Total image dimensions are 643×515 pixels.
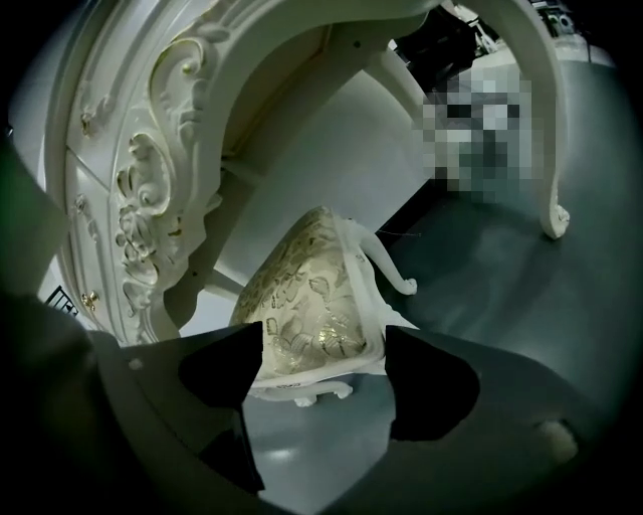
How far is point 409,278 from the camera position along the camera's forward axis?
1.672 feet

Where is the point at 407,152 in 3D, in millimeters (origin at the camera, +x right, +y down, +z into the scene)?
(310, -377, 431)

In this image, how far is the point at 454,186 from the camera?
18.44 inches

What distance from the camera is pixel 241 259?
1.918ft

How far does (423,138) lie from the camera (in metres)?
0.398

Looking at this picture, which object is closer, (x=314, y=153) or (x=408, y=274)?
(x=314, y=153)

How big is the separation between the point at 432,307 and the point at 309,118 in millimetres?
680

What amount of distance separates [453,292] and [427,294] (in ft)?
0.278

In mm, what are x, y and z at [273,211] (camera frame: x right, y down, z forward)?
(-164, -160, 499)

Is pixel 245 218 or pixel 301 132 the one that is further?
pixel 245 218

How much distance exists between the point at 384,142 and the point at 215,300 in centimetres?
101.1

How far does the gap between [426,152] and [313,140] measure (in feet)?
1.385

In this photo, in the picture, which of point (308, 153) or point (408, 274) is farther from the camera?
point (408, 274)

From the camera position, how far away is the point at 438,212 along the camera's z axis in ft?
1.687

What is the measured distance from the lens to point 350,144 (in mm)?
407

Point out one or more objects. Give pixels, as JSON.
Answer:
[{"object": "stool", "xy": [306, 303]}, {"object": "carved drawer fronts", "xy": [152, 202]}]

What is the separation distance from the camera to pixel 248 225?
512 millimetres

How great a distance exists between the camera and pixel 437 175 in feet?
1.590
